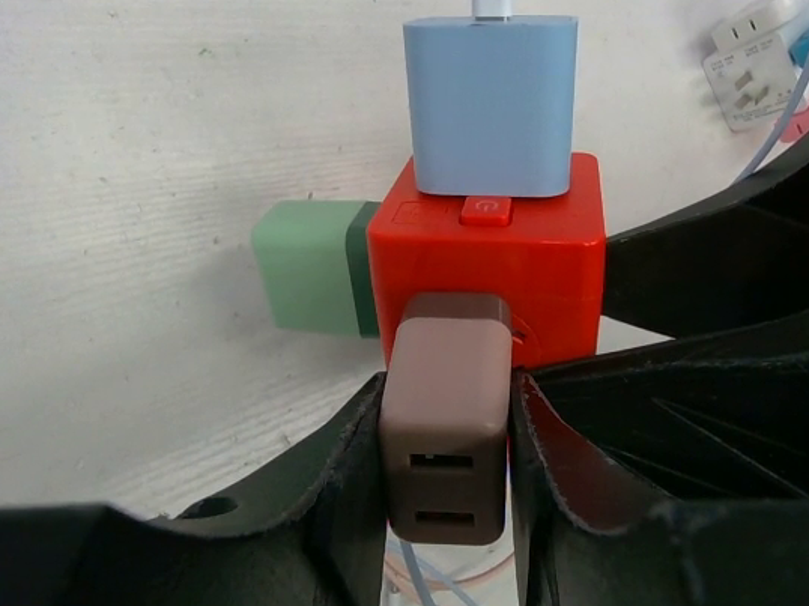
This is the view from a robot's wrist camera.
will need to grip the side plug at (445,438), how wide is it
2.5 cm
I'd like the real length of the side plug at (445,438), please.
5.7 cm
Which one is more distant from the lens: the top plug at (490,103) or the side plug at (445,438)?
the top plug
